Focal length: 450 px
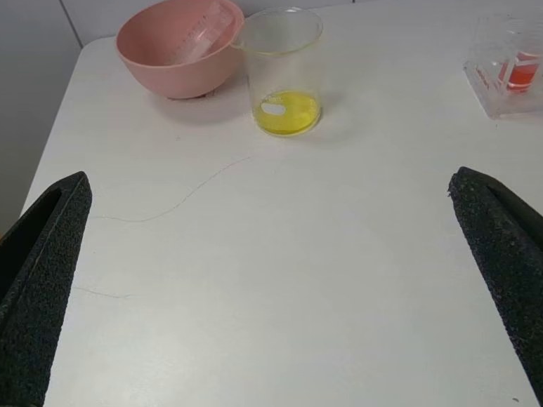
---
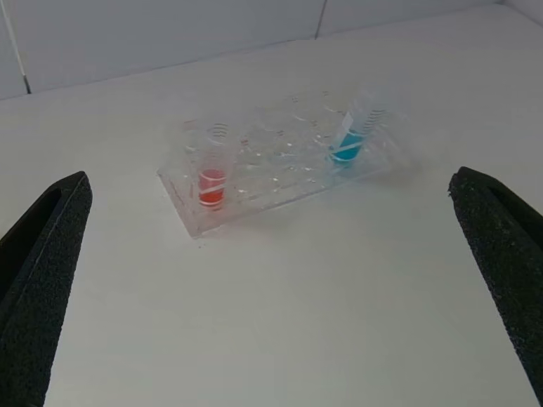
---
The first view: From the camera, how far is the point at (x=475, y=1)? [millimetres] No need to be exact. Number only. 589
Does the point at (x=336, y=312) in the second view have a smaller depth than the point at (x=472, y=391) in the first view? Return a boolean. False
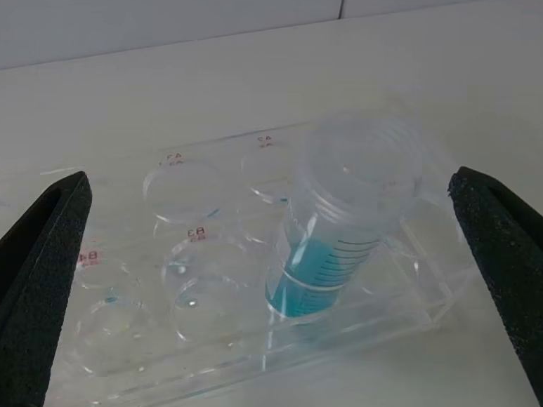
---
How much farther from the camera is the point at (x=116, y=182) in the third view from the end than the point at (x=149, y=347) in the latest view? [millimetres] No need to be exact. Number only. 269
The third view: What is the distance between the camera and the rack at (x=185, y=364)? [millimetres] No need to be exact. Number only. 198
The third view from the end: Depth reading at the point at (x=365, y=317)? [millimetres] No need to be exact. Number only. 358
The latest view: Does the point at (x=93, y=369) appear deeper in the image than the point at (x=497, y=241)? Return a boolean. True
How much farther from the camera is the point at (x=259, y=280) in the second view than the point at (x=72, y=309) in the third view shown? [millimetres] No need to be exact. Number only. 193
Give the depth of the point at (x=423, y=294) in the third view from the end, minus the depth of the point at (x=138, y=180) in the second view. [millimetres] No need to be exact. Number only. -80
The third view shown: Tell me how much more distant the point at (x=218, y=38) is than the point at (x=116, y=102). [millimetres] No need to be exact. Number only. 55
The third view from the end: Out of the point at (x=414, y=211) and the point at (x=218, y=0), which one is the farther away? point at (x=218, y=0)
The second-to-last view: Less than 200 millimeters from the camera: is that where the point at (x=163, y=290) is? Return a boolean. False
